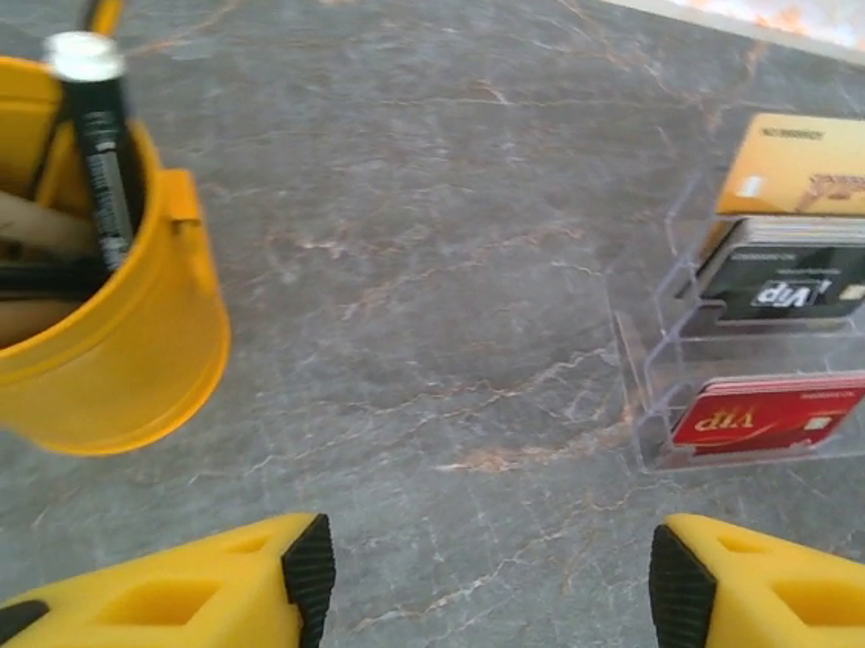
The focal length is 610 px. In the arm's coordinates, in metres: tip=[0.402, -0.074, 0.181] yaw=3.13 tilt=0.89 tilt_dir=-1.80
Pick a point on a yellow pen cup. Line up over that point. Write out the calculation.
Yellow pen cup: pixel (92, 304)
Spot straight below the gripper: (392, 567)
Offset right in the image ≈ -0.087 m
Offset up in the image ≈ 0.058 m
Image right, in the arm's axes = (cos(yaw), sin(yaw)) = (cos(3.13), sin(3.13)) = (-1.000, 0.012)
Image up, in the arm's axes = (-sin(yaw), cos(yaw)) = (-0.012, -1.000)
Move = offset right * image right + offset up * image up = -0.087 * (-1.000, 0.012) + 0.058 * (-0.012, -1.000) = (0.086, -0.059) m
New position = tip + move = (0.402, -0.074) + (0.086, -0.059) = (0.488, -0.133) m
Length of the move = sqrt(0.086^2 + (-0.059)^2) = 0.104 m
Lined up already (within 0.02 m)? 0.104 >= 0.02, so no
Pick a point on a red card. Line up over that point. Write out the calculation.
Red card: pixel (766, 411)
Spot straight below the gripper: (392, 567)
Offset right in the image ≈ 0.154 m
Offset up in the image ≈ 0.062 m
Image right, in the arm's axes = (cos(yaw), sin(yaw)) = (cos(3.13), sin(3.13)) = (-1.000, 0.012)
Image up, in the arm's axes = (-sin(yaw), cos(yaw)) = (-0.012, -1.000)
Move = offset right * image right + offset up * image up = 0.154 * (-1.000, 0.012) + 0.062 * (-0.012, -1.000) = (-0.155, -0.060) m
New position = tip + move = (0.402, -0.074) + (-0.155, -0.060) = (0.247, -0.134) m
Length of the move = sqrt((-0.155)^2 + (-0.060)^2) = 0.166 m
Lined up already (within 0.02 m)? 0.166 >= 0.02, so no
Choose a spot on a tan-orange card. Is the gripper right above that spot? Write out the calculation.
Tan-orange card: pixel (835, 166)
Spot straight below the gripper: (392, 567)
Offset right in the image ≈ 0.146 m
Offset up in the image ≈ 0.136 m
Image right, in the arm's axes = (cos(yaw), sin(yaw)) = (cos(3.13), sin(3.13)) = (-1.000, 0.012)
Image up, in the arm's axes = (-sin(yaw), cos(yaw)) = (-0.012, -1.000)
Move = offset right * image right + offset up * image up = 0.146 * (-1.000, 0.012) + 0.136 * (-0.012, -1.000) = (-0.148, -0.134) m
New position = tip + move = (0.402, -0.074) + (-0.148, -0.134) = (0.254, -0.208) m
Length of the move = sqrt((-0.148)^2 + (-0.134)^2) = 0.200 m
Lined up (within 0.02 m)? 0.200 >= 0.02, so no
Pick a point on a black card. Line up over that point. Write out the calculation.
Black card: pixel (807, 273)
Spot straight below the gripper: (392, 567)
Offset right in the image ≈ 0.150 m
Offset up in the image ≈ 0.106 m
Image right, in the arm's axes = (cos(yaw), sin(yaw)) = (cos(3.13), sin(3.13)) = (-1.000, 0.012)
Image up, in the arm's axes = (-sin(yaw), cos(yaw)) = (-0.012, -1.000)
Move = offset right * image right + offset up * image up = 0.150 * (-1.000, 0.012) + 0.106 * (-0.012, -1.000) = (-0.151, -0.104) m
New position = tip + move = (0.402, -0.074) + (-0.151, -0.104) = (0.251, -0.178) m
Length of the move = sqrt((-0.151)^2 + (-0.104)^2) = 0.183 m
Lined up already (within 0.02 m)? 0.183 >= 0.02, so no
